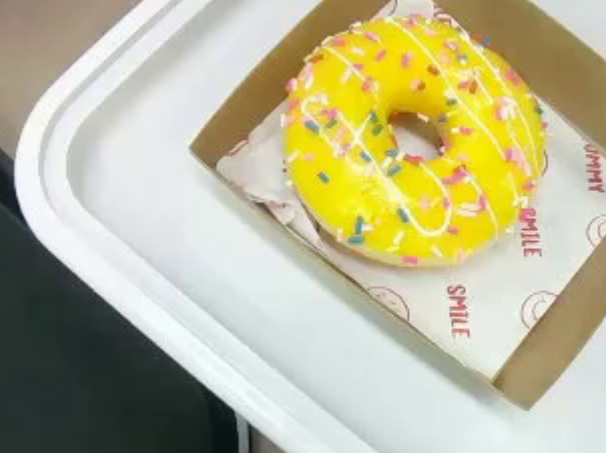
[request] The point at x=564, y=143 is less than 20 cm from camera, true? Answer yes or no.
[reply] No.
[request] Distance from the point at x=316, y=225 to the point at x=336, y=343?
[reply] 3.8 cm.
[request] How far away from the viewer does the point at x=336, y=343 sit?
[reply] 22.7 cm.
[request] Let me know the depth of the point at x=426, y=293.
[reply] 23.2 cm.
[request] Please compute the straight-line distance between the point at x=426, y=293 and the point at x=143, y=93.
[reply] 11.9 cm.
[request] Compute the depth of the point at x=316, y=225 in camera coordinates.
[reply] 23.5 cm.
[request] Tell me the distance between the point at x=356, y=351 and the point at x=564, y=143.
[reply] 10.7 cm.
